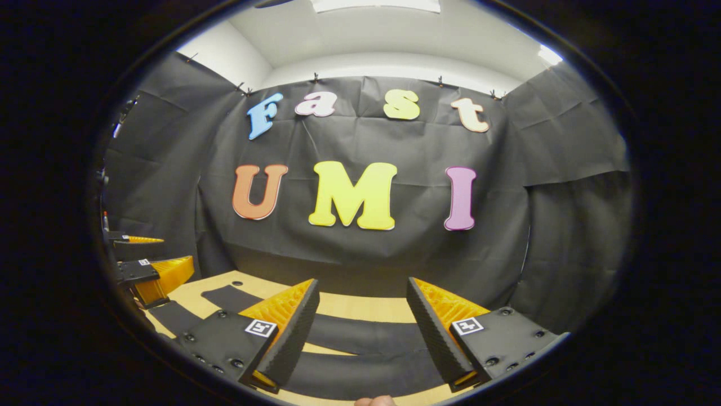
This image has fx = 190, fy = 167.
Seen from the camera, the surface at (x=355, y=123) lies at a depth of 0.792 m.
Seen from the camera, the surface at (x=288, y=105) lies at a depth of 0.794 m.
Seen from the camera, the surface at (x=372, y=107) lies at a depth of 0.804 m.
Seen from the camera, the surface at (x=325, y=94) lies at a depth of 0.816 m.
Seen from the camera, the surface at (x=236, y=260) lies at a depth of 0.725 m.
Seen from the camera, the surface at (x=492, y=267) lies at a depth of 0.670 m.
